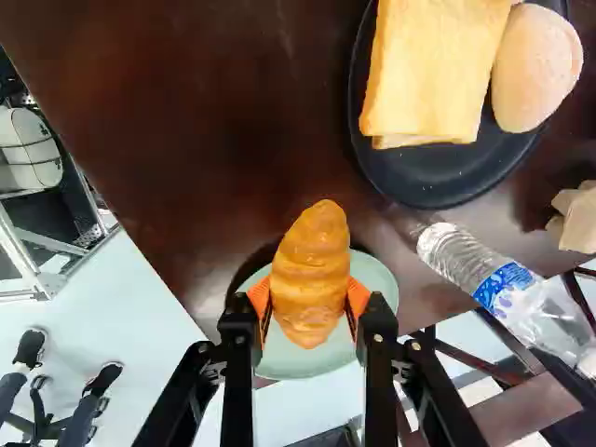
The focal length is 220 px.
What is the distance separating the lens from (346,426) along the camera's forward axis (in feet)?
7.694

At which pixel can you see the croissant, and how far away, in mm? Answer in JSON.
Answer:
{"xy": [313, 270], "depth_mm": 152}

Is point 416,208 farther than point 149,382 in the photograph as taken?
No

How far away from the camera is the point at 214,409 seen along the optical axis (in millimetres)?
1743

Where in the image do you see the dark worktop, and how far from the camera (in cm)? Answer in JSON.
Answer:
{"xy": [185, 139], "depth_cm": 19.6}

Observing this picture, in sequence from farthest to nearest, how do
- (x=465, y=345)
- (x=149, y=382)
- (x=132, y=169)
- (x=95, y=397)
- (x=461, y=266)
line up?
(x=465, y=345) > (x=149, y=382) > (x=95, y=397) > (x=461, y=266) > (x=132, y=169)

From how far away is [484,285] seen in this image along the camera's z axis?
22.0 centimetres

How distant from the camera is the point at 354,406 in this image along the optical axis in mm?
2197

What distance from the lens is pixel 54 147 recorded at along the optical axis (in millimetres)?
479

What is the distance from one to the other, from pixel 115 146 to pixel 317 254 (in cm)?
19.7

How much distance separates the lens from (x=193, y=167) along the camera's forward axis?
0.684 feet

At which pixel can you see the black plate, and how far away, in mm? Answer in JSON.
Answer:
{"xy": [410, 176], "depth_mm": 256}

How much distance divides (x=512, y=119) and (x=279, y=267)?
27.2cm

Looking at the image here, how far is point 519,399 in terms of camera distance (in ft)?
1.531

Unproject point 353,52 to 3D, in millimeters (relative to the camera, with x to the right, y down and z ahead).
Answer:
(38, -150, 179)

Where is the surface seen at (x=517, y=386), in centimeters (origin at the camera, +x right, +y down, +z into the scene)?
(47.8, 34.2, 48.7)

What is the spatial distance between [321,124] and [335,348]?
340mm

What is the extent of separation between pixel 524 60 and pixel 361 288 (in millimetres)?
239

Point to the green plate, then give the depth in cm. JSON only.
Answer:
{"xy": [378, 279], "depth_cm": 31.7}

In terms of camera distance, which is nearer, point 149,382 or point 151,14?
point 151,14

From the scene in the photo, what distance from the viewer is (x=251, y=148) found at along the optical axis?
0.696ft
